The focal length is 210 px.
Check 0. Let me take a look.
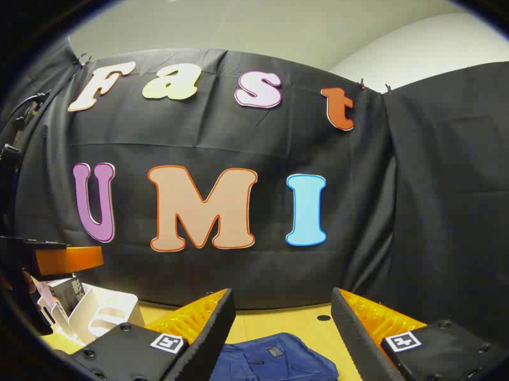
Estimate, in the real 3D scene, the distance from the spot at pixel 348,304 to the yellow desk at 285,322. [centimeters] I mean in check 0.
Approximately 66 centimeters.
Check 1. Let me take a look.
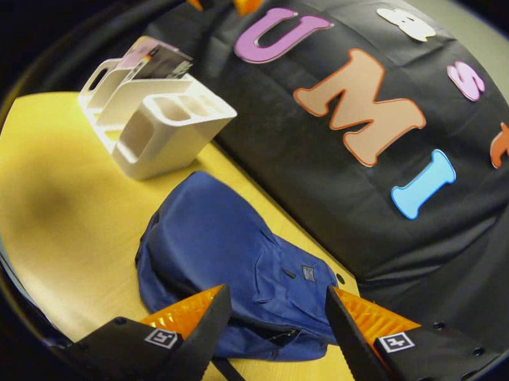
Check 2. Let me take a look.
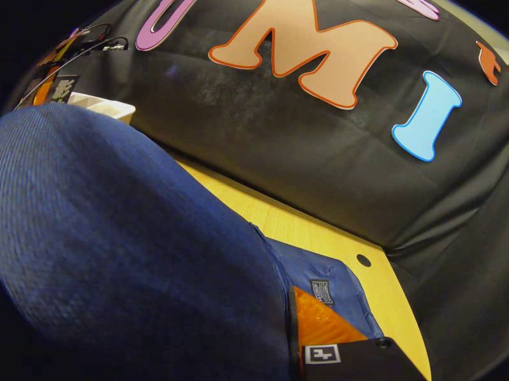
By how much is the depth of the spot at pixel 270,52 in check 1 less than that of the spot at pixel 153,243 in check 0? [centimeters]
10 centimeters.
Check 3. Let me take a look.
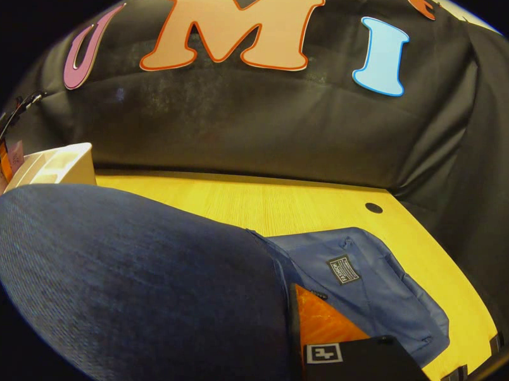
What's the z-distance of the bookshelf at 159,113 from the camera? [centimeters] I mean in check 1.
Approximately 27 centimeters.
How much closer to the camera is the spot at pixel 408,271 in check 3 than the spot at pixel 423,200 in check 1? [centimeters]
27 centimeters.
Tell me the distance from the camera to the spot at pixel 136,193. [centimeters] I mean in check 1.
Approximately 32 centimeters.
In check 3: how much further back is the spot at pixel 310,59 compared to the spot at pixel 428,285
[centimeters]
Approximately 11 centimeters.
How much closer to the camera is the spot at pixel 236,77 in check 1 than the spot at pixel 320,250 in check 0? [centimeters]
15 centimeters.
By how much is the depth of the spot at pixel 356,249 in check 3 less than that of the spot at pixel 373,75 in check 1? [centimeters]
17 centimeters.
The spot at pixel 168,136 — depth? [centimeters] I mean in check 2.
Approximately 49 centimeters.
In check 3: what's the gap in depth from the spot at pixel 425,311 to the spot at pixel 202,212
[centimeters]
Approximately 27 centimeters.
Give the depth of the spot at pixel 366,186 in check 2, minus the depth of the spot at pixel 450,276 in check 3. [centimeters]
24 centimeters.
